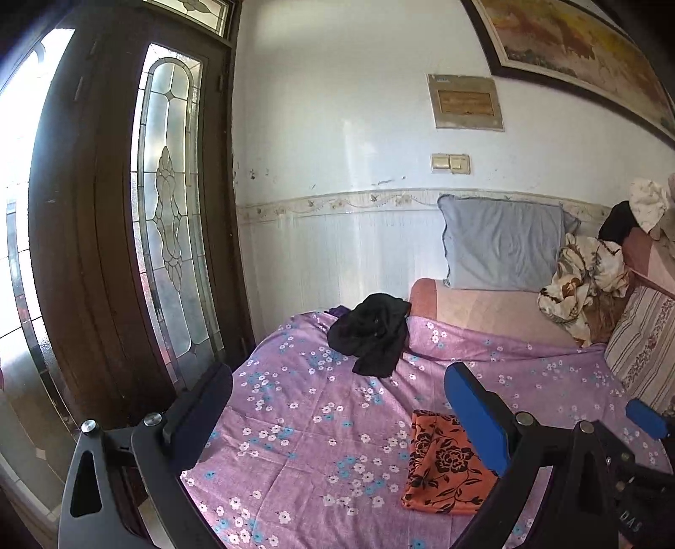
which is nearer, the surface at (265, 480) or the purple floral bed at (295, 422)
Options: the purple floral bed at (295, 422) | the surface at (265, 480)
the surface at (265, 480)
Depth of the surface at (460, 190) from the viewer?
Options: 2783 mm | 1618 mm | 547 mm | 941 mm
941 mm
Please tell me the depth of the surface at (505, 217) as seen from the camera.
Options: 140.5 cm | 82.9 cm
82.9 cm
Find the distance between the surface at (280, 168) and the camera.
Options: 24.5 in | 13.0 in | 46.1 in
46.1 in
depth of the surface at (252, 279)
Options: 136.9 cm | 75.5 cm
136.9 cm
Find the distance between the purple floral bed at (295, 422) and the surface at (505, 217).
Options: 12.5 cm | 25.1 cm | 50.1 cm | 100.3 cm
100.3 cm
